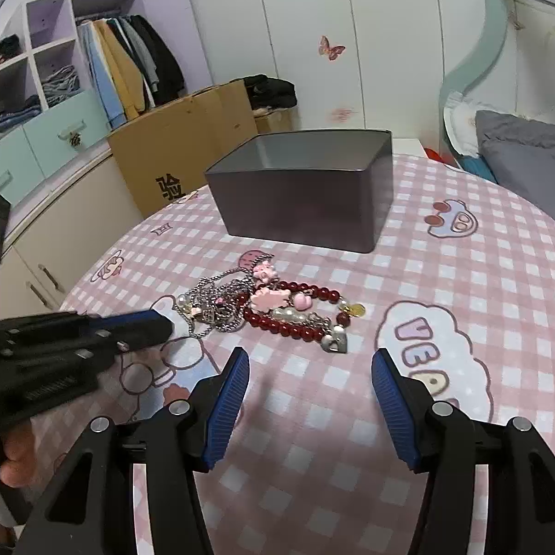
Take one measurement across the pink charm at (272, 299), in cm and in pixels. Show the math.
True span ~ 2.3 cm
Edges: (251, 299), (287, 299)
Apparent span = 287 - 251 = 36 px
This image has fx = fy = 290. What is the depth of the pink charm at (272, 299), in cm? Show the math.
Distance from the camera = focal length * true span / apparent span = 290 * 2.3 / 36 = 18.5 cm
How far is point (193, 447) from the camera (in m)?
0.06
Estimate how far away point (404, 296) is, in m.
0.17
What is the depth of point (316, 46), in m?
0.96
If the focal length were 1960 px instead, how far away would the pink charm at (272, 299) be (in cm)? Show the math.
Distance from the camera = focal length * true span / apparent span = 1960 * 2.3 / 36 = 125.2 cm
